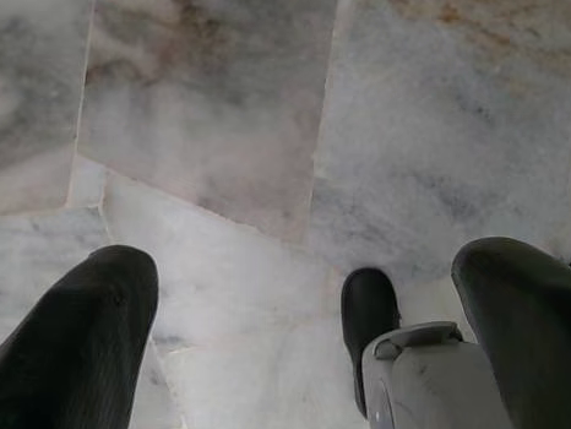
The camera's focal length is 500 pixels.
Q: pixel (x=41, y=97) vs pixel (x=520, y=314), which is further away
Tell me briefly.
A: Pixel (x=41, y=97) is further.
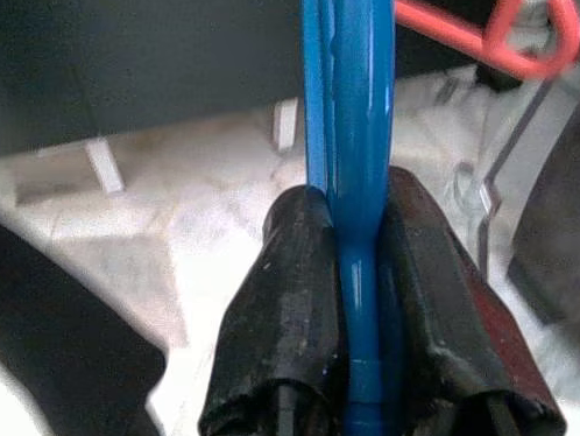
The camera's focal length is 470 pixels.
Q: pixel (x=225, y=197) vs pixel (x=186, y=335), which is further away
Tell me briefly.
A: Pixel (x=225, y=197) is further.
